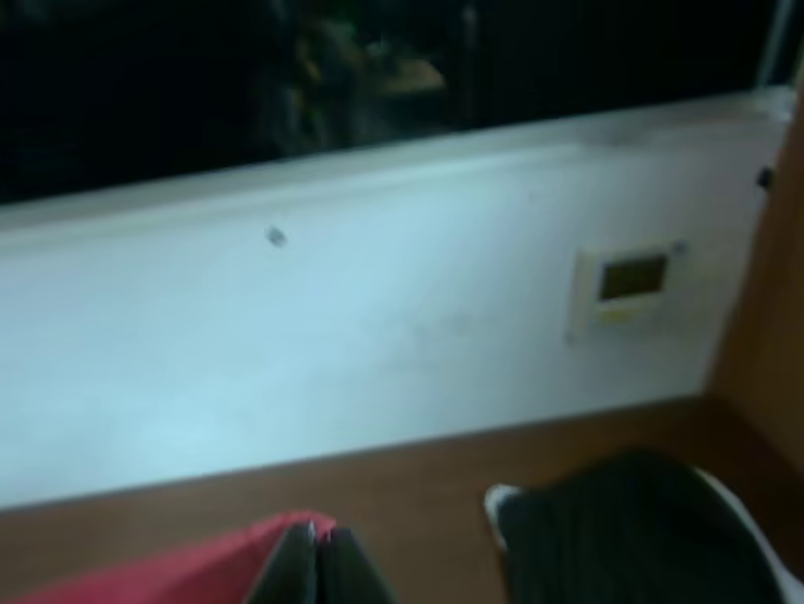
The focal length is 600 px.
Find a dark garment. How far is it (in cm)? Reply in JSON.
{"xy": [645, 588], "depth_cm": 60.7}
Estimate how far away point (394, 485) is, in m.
0.774
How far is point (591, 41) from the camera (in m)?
0.582
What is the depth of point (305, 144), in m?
0.600
